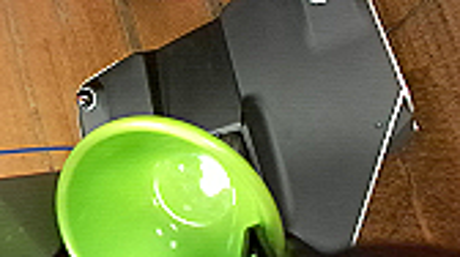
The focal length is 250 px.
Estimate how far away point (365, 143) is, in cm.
35.3
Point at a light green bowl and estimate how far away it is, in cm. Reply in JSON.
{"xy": [162, 195], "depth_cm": 15.7}
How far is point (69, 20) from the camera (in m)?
0.960
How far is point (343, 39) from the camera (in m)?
0.372
